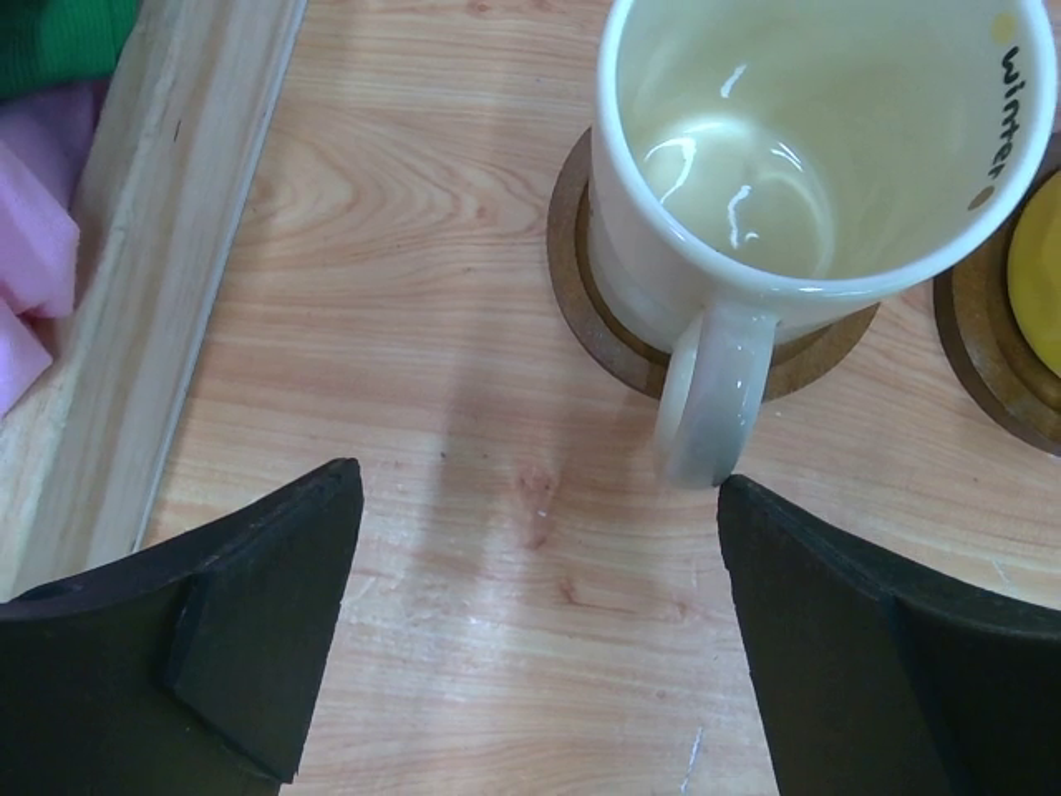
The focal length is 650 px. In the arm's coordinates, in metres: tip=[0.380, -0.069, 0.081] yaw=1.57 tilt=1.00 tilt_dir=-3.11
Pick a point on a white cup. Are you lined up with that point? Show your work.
White cup: at (838, 145)
Spot straight below the gripper: (548, 486)
Error right in the image ≈ 0.080 m
Error up in the image ≈ 0.095 m
Image right, in the arm's axes = (cos(yaw), sin(yaw)) = (cos(1.57), sin(1.57)) = (0.001, 1.000)
Image up, in the arm's axes = (-sin(yaw), cos(yaw)) = (-1.000, 0.001)
Move = error right × image right + error up × image up = 0.080 × (0.001, 1.000) + 0.095 × (-1.000, 0.001) = (-0.095, 0.080) m
Goal = tip + move = (0.380, -0.069) + (-0.095, 0.080) = (0.285, 0.011) m
Distance to move = √((-0.095)² + 0.080²) = 0.124 m
Lined up (within 0.02 m)? 0.124 ≥ 0.02, so no
